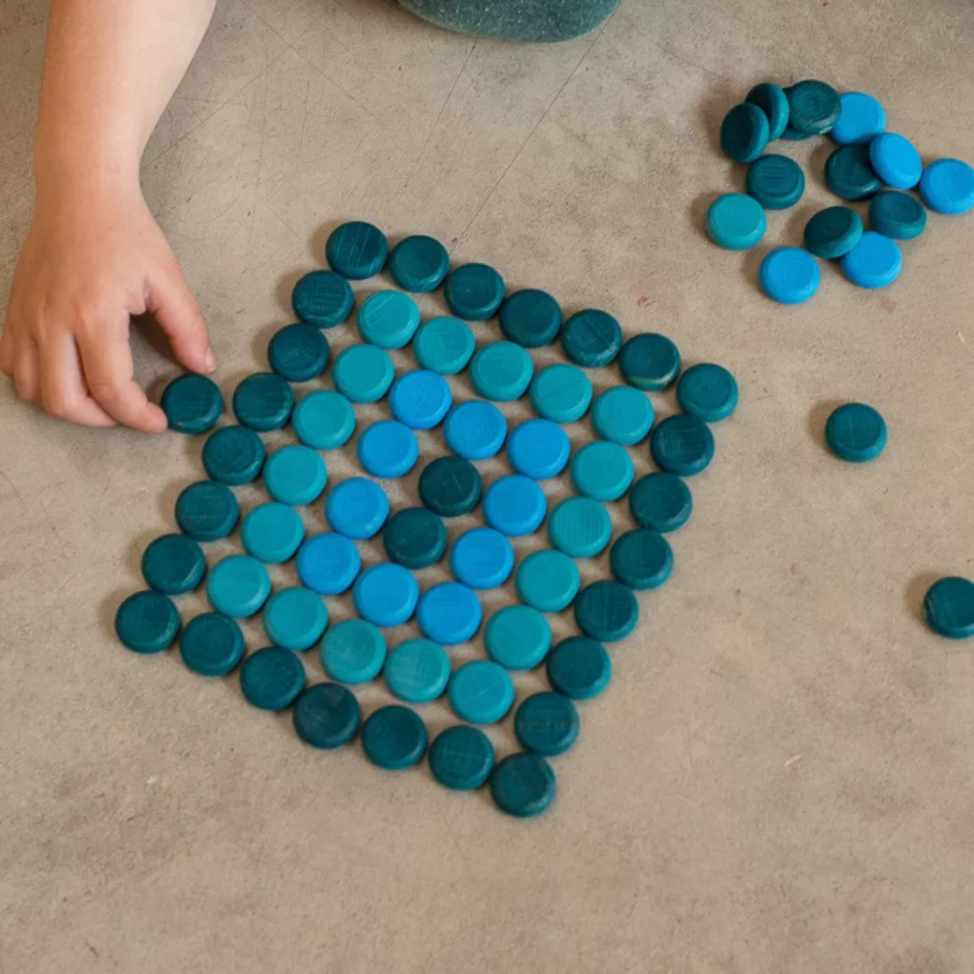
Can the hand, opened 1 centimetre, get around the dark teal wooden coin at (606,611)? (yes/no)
no

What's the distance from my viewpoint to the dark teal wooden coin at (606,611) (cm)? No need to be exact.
53

